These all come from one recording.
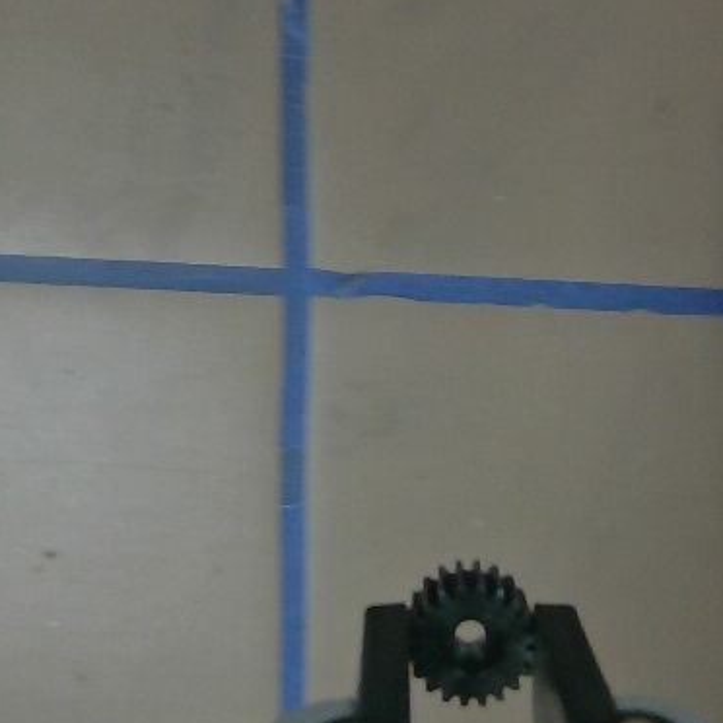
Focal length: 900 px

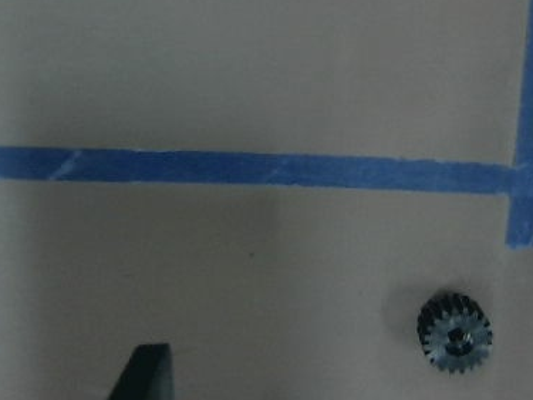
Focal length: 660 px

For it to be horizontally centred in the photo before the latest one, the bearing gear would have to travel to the left.
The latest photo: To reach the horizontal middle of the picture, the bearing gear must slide left.
